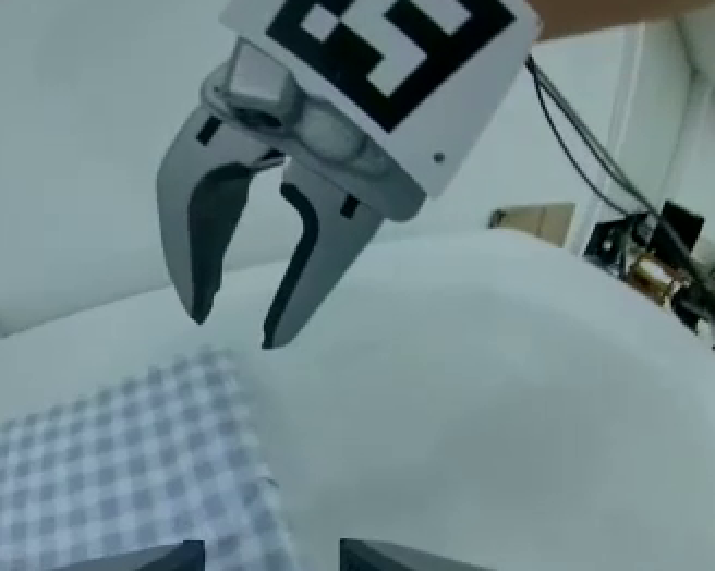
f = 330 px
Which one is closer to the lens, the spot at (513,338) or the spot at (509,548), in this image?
The spot at (509,548).

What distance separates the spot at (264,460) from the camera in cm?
16.9cm.

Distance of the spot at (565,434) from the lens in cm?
21.5cm.

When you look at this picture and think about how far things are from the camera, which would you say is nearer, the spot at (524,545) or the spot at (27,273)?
The spot at (524,545).

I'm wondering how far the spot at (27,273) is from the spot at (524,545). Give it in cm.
55.2cm.

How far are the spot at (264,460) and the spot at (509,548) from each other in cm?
14.9cm.

